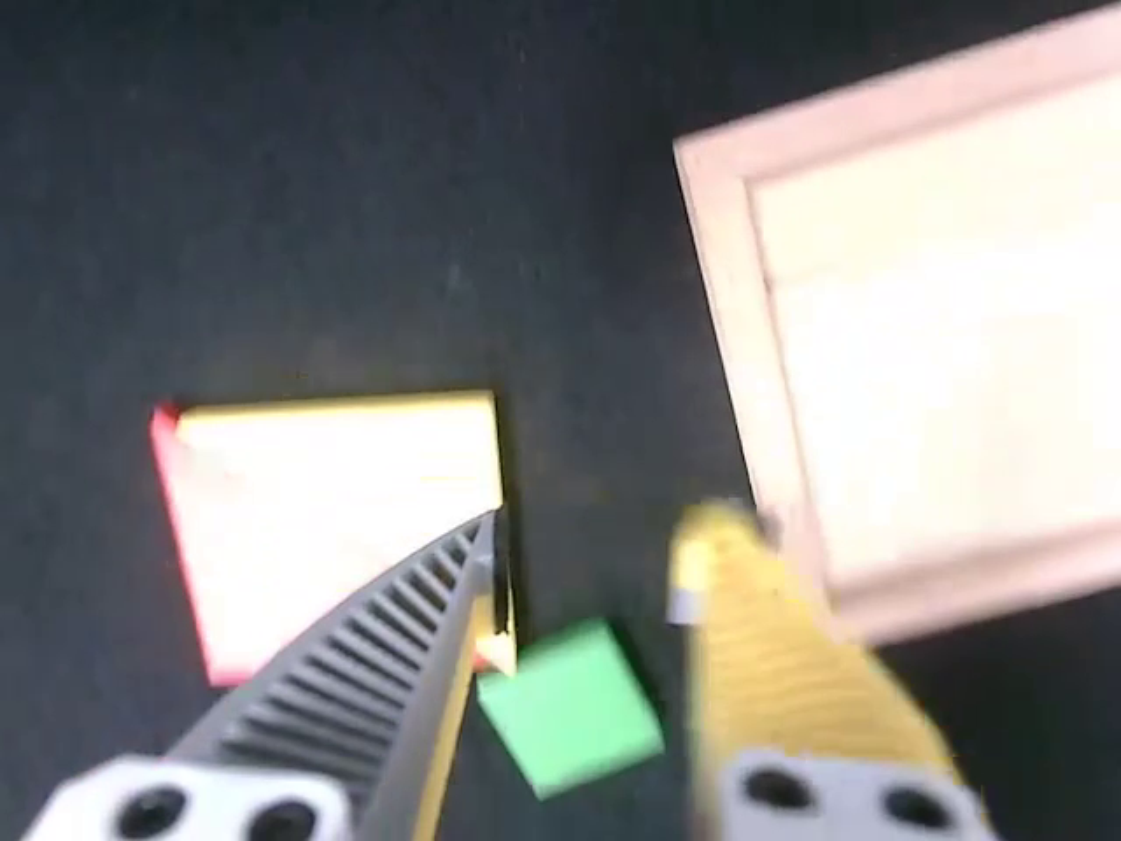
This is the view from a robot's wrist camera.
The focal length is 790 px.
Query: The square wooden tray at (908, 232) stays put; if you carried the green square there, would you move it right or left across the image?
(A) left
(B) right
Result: (B)
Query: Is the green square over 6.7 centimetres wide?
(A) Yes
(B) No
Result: (B)
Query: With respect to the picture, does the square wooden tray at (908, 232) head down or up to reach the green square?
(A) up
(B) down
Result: (B)
